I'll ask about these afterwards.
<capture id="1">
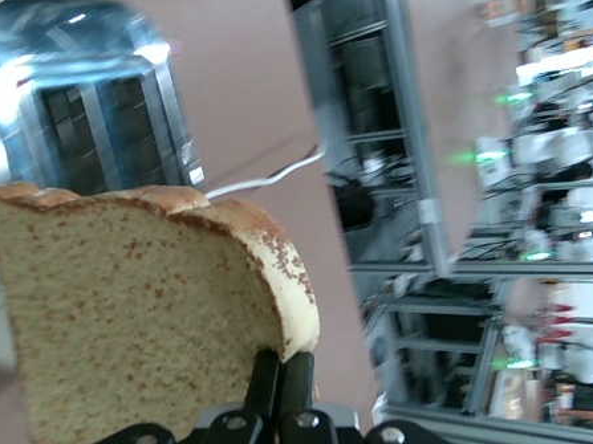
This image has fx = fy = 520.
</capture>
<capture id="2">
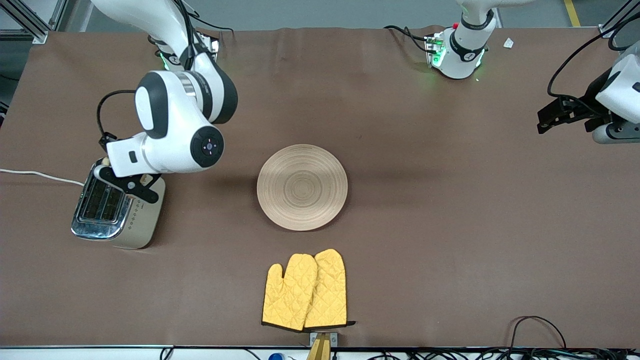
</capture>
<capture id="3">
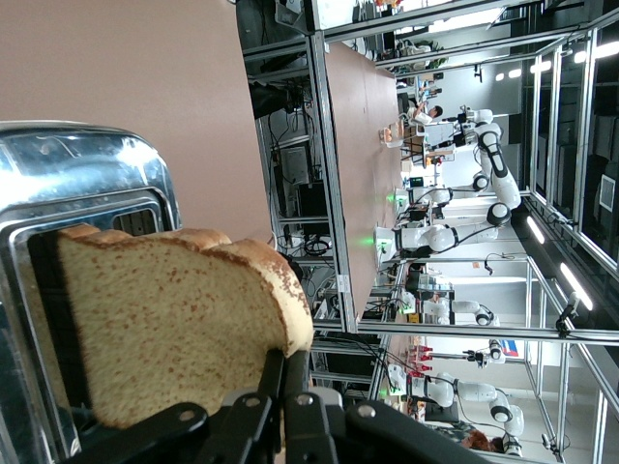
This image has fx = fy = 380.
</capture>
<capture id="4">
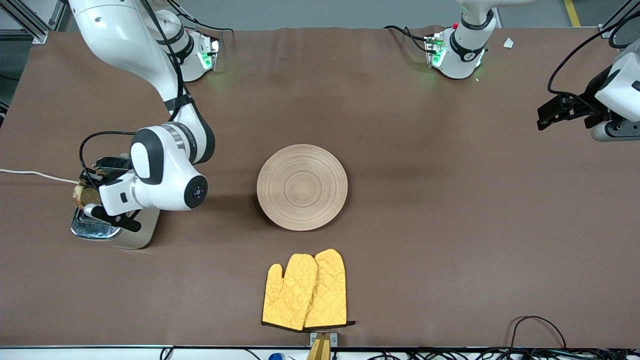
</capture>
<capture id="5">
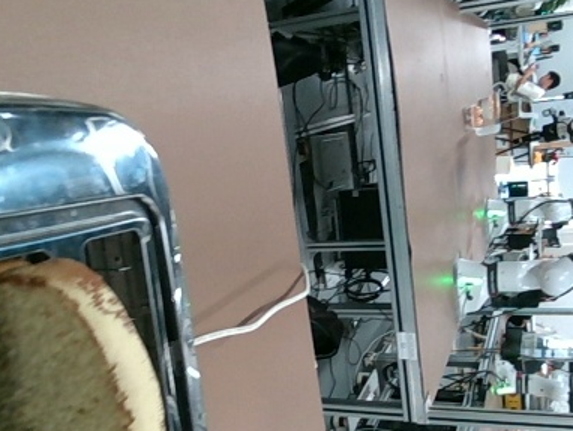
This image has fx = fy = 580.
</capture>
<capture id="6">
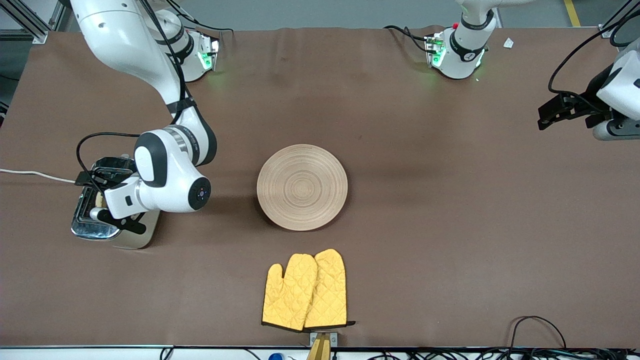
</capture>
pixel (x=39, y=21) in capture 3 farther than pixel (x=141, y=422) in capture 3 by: 258 millimetres
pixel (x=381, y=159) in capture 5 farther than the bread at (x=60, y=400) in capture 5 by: 1210 millimetres
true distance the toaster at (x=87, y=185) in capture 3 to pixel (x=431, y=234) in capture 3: 1976 millimetres
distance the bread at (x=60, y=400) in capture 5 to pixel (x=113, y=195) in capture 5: 89 millimetres
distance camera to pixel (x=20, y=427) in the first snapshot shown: 464 millimetres
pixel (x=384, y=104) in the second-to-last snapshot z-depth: 1371 millimetres
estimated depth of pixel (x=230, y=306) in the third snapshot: 156 millimetres
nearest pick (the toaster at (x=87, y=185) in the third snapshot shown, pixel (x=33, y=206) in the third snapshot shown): pixel (x=33, y=206) in the third snapshot shown
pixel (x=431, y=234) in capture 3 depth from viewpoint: 2026 millimetres
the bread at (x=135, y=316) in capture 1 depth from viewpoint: 174 millimetres
